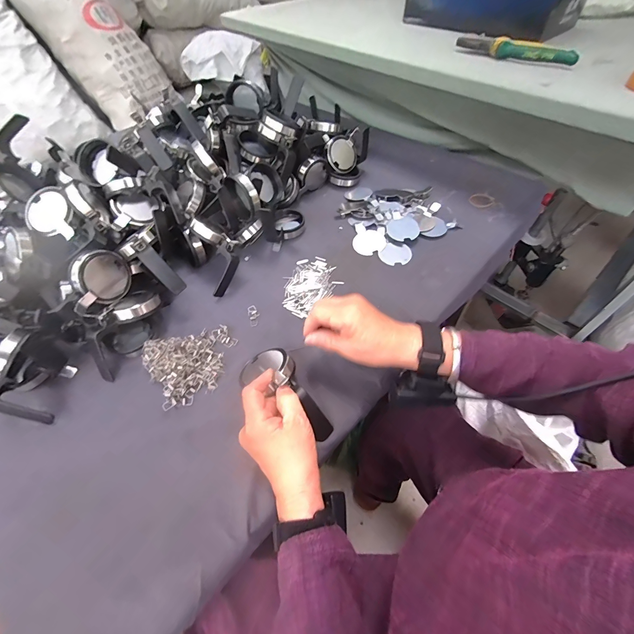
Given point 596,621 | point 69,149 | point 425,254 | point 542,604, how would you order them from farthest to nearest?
point 69,149 > point 425,254 > point 542,604 > point 596,621

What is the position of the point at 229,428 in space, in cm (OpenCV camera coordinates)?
(-10.3, 13.1, 37.1)

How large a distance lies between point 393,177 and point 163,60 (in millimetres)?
2306

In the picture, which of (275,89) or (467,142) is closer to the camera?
(275,89)

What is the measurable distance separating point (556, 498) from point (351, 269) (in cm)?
37.6

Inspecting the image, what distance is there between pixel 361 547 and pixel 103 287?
2.396ft

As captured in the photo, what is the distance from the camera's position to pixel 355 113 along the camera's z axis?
87.3 cm

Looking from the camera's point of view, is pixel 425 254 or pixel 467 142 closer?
pixel 425 254

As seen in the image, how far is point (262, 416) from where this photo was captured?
0.312 meters

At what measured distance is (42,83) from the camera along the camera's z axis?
58.98 inches

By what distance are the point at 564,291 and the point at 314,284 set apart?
109.9cm

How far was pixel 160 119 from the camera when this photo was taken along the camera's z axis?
52.9 centimetres

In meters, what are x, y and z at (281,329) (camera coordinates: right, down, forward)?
(-0.053, 0.018, 0.463)

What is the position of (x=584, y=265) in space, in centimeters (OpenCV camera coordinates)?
(94.4, -18.1, 110.8)

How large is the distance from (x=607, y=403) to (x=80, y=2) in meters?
2.416

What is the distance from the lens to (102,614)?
278mm

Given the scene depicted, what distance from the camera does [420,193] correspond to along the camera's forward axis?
0.620m

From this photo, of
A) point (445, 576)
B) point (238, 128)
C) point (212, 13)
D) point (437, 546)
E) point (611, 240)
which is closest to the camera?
point (445, 576)

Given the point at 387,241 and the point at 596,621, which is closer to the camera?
the point at 596,621

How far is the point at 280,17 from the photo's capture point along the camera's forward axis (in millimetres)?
824

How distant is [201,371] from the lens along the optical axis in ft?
1.356

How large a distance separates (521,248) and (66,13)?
2.230 metres

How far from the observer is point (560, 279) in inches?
44.47
